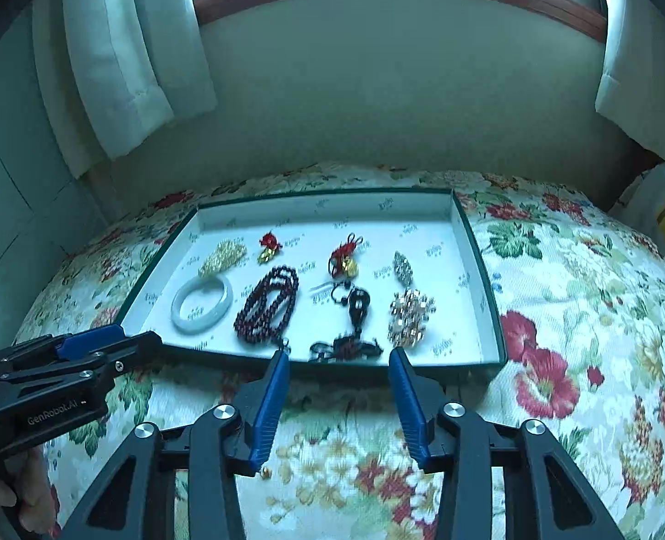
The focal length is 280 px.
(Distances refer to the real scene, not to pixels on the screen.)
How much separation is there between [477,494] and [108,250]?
59.0cm

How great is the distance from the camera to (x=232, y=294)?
0.862ft

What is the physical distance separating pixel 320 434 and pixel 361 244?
19.0 cm

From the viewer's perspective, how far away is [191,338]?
0.231 m

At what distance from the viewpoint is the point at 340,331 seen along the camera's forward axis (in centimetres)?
21.6

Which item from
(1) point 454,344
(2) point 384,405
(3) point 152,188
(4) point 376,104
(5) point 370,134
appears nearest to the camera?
(2) point 384,405

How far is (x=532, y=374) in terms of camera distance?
161 millimetres

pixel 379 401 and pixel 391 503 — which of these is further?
pixel 379 401

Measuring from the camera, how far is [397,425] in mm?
158

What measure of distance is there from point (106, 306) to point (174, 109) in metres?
0.338

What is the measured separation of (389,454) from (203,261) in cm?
28.3

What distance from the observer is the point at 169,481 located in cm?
5.1

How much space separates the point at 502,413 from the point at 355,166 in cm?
41.7

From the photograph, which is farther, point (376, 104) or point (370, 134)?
point (370, 134)

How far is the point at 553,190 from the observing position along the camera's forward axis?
15.02 inches

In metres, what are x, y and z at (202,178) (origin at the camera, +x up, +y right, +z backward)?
(0.205, -0.285, -0.548)

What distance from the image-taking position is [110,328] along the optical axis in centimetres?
16.0

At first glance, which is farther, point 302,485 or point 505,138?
point 505,138

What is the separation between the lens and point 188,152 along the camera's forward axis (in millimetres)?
521

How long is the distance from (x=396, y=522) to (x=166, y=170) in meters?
0.726

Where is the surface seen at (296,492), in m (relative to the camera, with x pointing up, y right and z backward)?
(-0.136, -0.024, -0.133)

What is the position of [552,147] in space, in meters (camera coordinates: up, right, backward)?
(0.263, 0.450, -0.406)

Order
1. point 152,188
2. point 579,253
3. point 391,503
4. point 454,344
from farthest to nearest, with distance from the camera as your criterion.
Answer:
point 152,188
point 579,253
point 454,344
point 391,503
